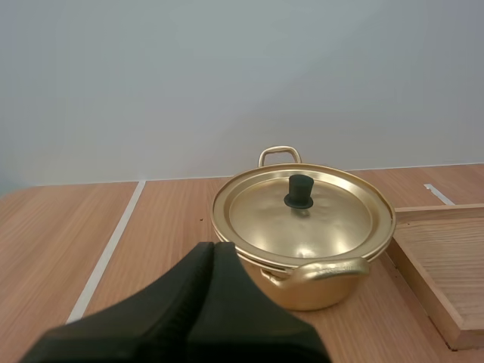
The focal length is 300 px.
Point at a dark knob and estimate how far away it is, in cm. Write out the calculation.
Location: (299, 200)
Edges: (298, 208), (299, 175)
Apparent size = √((299 − 298)² + (208 − 175)²) = 33 px
Actual size ≈ 3.0 cm
Depth = focal length × actual size ÷ apparent size = 300 × 3.0 ÷ 33 = 27.3 cm
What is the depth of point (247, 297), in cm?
7.6
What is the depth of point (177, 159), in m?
0.468
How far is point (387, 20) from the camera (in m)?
0.379
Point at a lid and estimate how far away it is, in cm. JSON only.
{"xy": [295, 215], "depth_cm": 26.0}
